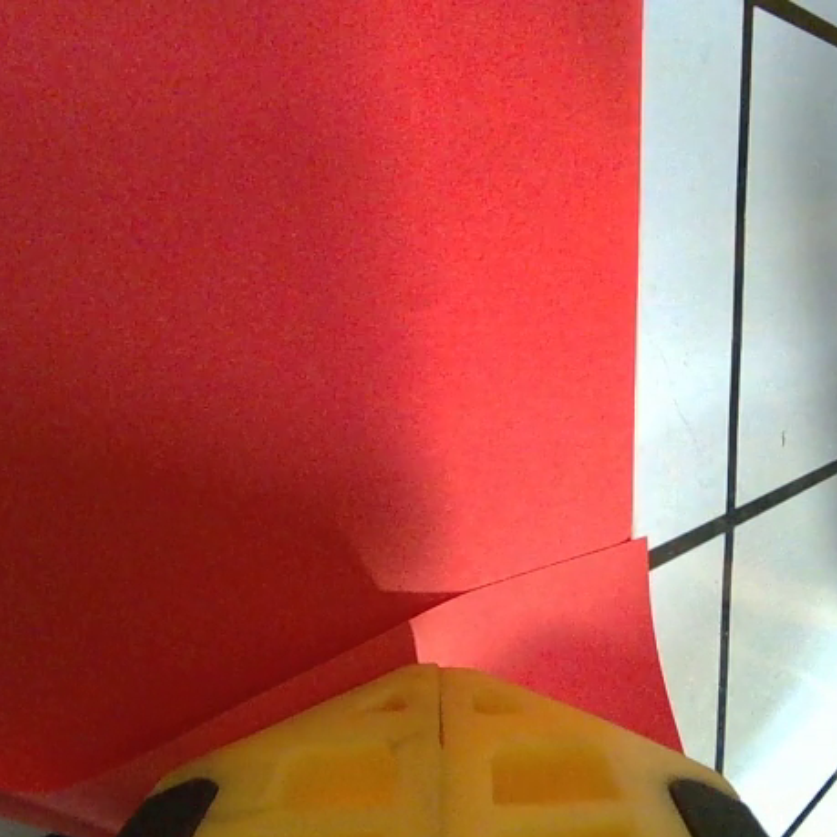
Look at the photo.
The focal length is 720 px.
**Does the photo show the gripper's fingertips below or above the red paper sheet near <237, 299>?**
Below.

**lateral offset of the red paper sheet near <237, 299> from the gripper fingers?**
Left by 1.9 centimetres.

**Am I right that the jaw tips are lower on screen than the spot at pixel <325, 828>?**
No.

